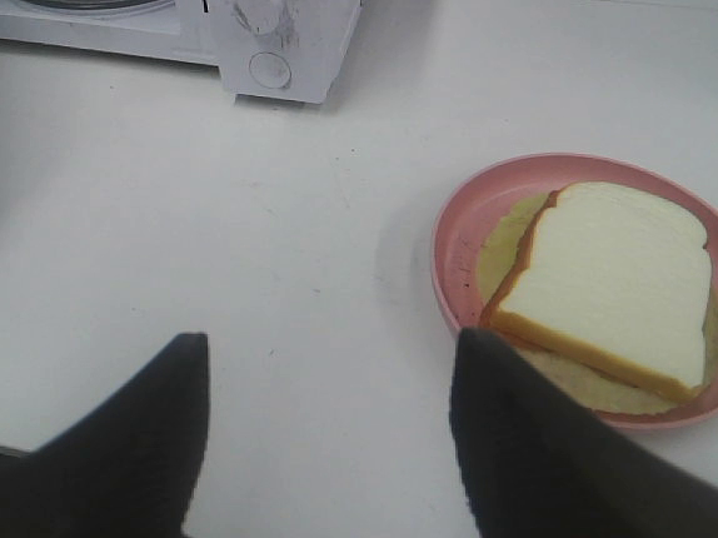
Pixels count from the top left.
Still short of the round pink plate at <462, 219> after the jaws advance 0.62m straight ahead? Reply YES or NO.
NO.
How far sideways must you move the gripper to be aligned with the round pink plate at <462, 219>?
To line the gripper up with the round pink plate at <462, 219>, it needs to move 0.102m right.
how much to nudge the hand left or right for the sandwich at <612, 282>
For the fingers to line up with the sandwich at <612, 282>, the hand should shift 0.170m right.
